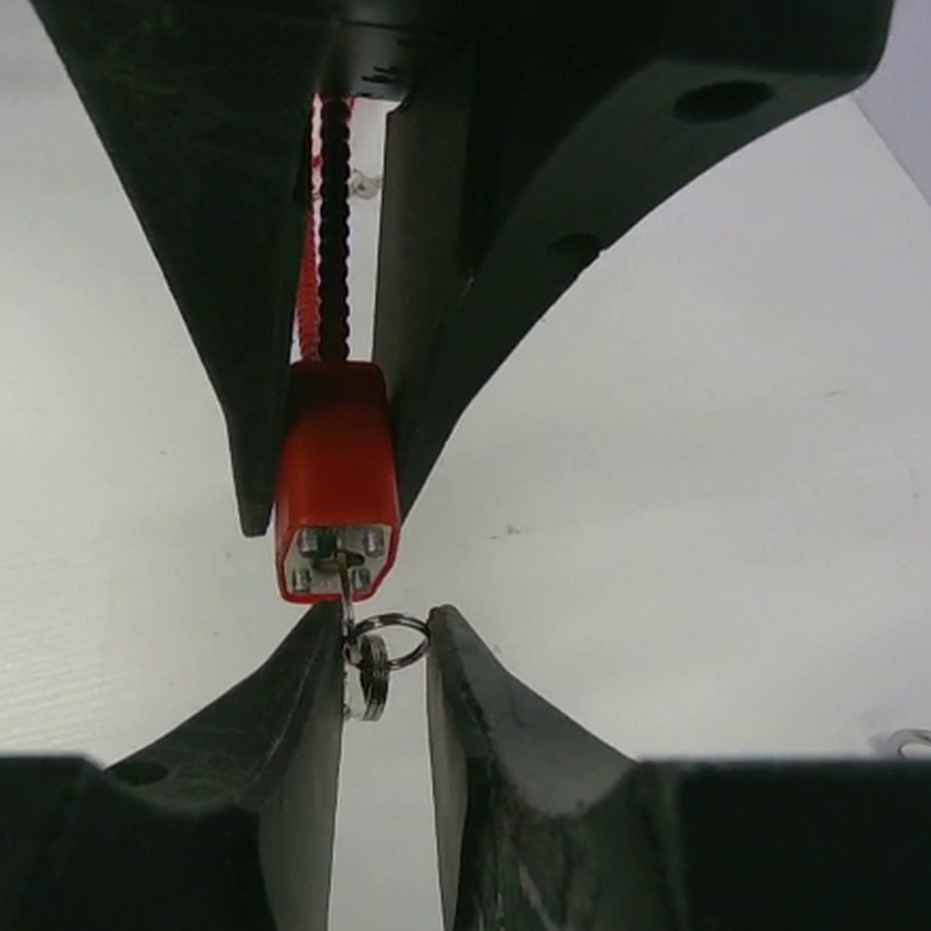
**My fingers vs the small red padlock: how far apart, left to right?**
Left by 0.7 cm

